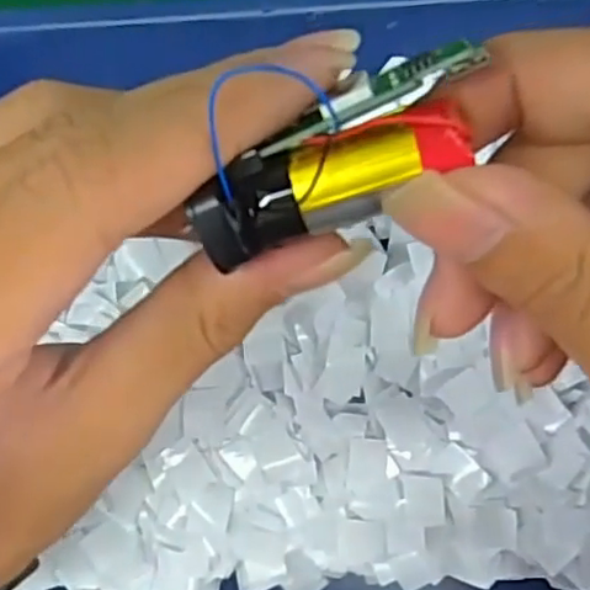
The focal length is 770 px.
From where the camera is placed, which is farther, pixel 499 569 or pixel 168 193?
pixel 499 569

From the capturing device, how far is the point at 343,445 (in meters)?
0.297

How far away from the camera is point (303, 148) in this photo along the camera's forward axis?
0.402ft

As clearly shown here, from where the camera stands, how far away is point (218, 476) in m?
0.286

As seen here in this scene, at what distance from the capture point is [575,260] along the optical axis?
0.399 ft

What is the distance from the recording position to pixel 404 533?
0.292 metres

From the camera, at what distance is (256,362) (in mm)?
305

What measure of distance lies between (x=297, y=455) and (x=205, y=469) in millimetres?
35

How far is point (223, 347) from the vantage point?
141mm

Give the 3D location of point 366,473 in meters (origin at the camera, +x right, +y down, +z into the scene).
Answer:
(0.027, 0.069, 0.301)

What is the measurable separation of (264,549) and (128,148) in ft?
0.724

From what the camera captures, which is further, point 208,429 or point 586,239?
point 208,429

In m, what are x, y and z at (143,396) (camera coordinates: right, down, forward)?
(-0.028, 0.019, 0.144)

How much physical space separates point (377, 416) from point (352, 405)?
0.010m

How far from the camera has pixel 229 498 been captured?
288 millimetres

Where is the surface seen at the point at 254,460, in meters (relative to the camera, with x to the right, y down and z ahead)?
(-0.016, 0.062, 0.291)

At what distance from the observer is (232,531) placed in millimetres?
290

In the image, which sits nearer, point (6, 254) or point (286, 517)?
point (6, 254)

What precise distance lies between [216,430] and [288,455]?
2.9 centimetres

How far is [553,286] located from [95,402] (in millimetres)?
83
